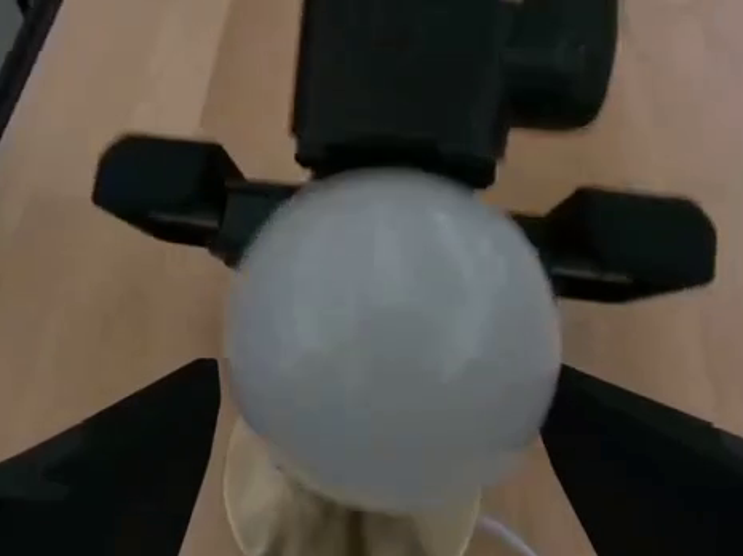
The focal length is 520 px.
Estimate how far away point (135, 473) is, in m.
0.072
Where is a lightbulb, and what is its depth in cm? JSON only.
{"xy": [395, 337], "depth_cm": 8.5}
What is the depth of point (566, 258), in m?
0.158
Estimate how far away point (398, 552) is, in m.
0.200
